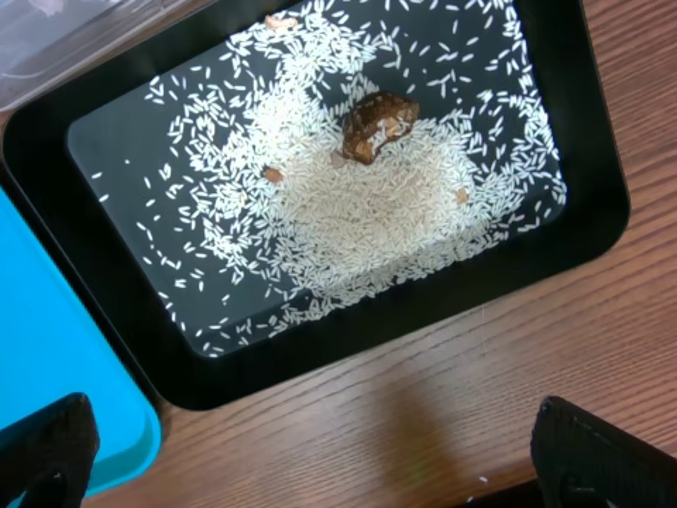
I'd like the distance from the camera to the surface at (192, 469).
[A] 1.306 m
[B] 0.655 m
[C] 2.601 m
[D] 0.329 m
[D]
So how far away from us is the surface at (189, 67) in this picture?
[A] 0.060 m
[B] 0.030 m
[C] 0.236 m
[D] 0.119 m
[C]
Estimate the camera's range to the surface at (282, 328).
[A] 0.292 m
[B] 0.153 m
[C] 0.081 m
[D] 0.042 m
[A]
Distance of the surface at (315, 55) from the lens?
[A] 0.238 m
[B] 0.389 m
[A]
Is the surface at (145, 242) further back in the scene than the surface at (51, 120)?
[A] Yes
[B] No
[A]
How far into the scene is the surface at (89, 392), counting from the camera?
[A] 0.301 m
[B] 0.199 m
[A]
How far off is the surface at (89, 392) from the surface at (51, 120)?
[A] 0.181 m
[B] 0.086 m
[A]
